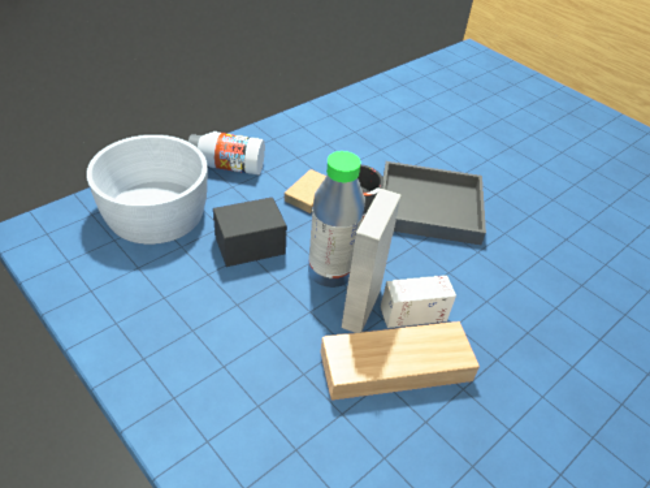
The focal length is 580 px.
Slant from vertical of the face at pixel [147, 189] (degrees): 89
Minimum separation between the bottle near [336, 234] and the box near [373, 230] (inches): 0.5
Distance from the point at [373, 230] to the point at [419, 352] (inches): 5.0
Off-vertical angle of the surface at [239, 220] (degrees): 90
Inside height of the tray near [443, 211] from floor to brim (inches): 0.6
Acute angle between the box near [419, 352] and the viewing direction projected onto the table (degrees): 75
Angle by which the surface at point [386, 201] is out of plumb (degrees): 90
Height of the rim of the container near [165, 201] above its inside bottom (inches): 2.3
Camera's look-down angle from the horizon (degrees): 44
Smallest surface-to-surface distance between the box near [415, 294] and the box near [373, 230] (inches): 0.3
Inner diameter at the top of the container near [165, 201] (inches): 4.6
